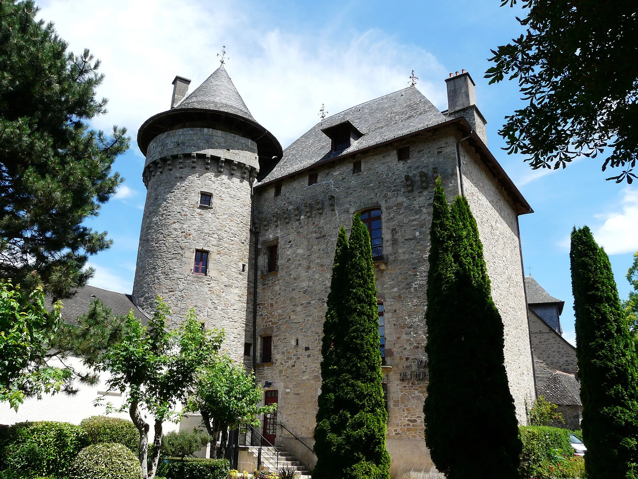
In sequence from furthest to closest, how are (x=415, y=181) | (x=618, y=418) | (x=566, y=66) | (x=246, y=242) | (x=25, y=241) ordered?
1. (x=246, y=242)
2. (x=415, y=181)
3. (x=618, y=418)
4. (x=25, y=241)
5. (x=566, y=66)

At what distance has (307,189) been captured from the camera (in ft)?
57.4

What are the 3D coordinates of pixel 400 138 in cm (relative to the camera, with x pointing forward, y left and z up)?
(1536, -255, 316)

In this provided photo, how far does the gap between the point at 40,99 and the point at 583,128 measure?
8.61 meters

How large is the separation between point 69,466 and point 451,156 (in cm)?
1235

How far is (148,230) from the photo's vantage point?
16.8 m

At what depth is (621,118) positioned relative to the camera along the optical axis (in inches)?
227

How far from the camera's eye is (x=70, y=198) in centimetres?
803

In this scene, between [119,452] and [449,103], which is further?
[449,103]

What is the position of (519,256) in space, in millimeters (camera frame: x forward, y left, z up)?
(18391, -7540, -638)

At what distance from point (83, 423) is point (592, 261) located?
1361cm

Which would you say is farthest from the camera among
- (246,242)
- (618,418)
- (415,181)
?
(246,242)

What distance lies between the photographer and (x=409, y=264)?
46.7 ft

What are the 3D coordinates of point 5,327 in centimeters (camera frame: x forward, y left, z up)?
(690, 442, -124)

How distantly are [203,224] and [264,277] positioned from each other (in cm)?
286

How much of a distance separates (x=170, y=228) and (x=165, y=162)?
257 centimetres

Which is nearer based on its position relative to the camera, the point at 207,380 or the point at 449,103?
the point at 207,380

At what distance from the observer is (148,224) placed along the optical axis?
668 inches

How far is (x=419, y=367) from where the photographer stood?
518 inches

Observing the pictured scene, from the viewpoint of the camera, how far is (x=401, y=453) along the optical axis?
12.7 meters

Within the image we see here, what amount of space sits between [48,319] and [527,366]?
48.7 ft

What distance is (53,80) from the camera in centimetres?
854
